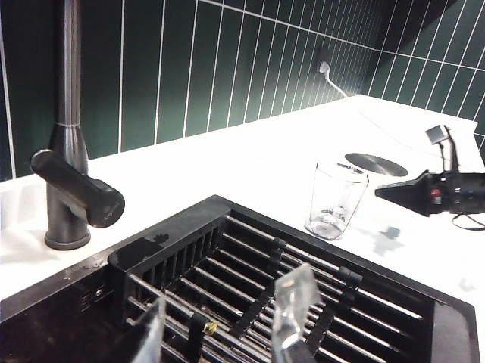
the faucet lateral offset from the gripper axis (centimeters; positive means right)	-14.8
the faucet along-axis offset from the jaw tips (centimeters)	20.3
